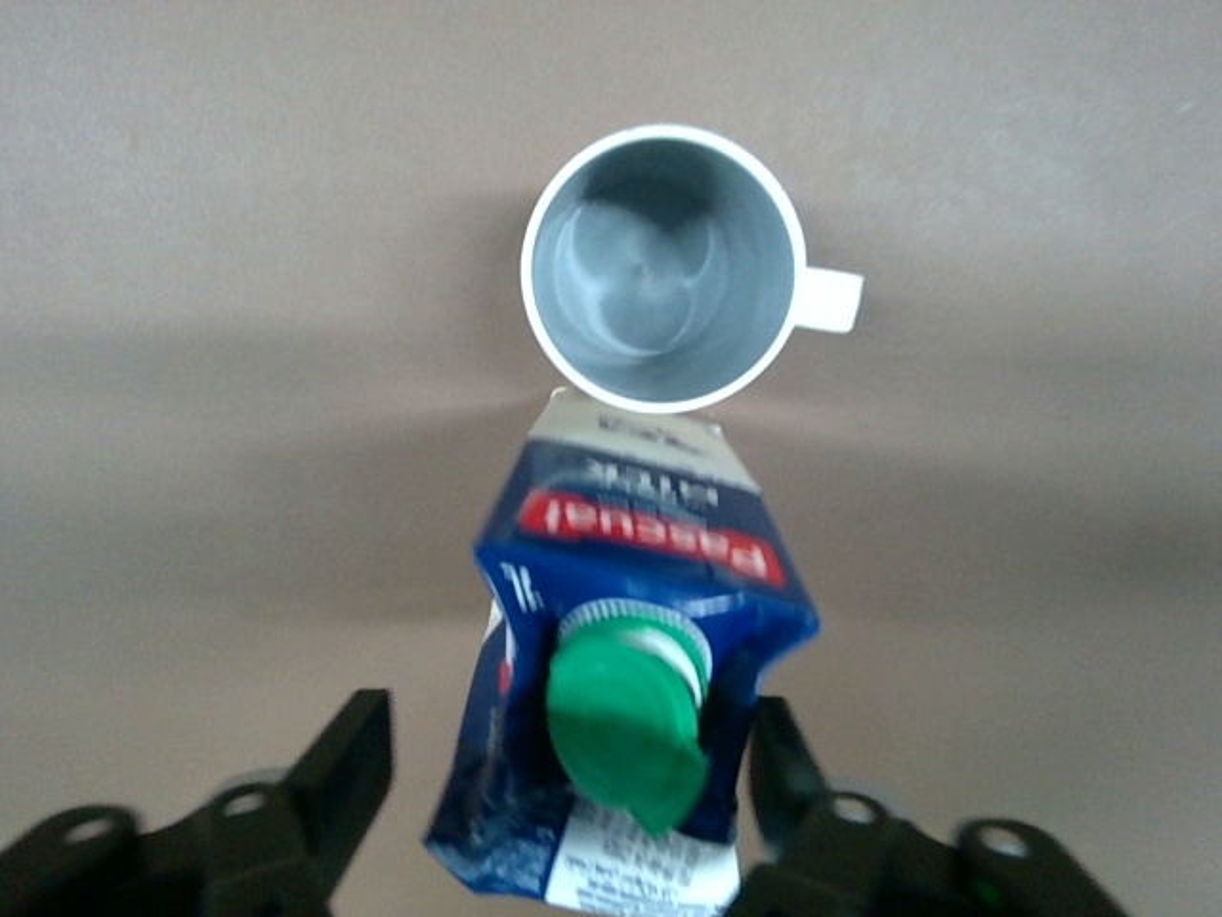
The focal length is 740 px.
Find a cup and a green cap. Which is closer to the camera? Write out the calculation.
Cup: at (669, 281), depth ≈ 30.5 cm
Green cap: at (631, 663), depth ≈ 12.7 cm
Comparison: 12.7 < 30.5
Answer: green cap
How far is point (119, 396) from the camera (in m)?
0.314
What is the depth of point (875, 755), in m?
0.374
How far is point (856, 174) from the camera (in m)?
0.298
